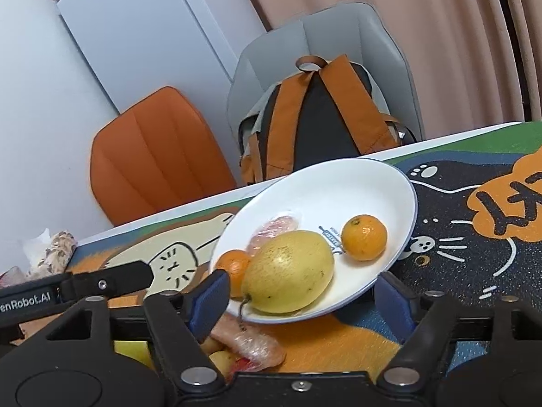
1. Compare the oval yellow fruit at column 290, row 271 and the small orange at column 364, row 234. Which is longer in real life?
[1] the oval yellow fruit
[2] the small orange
1
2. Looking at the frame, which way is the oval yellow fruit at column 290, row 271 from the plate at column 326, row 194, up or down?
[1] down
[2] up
1
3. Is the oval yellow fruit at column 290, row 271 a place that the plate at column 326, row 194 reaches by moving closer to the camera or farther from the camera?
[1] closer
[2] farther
1
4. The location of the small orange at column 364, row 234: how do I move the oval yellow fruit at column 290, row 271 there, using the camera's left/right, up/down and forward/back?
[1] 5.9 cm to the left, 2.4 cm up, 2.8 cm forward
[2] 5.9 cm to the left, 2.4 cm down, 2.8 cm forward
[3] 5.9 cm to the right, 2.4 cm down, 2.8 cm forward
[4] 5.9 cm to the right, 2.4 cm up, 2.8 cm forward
4
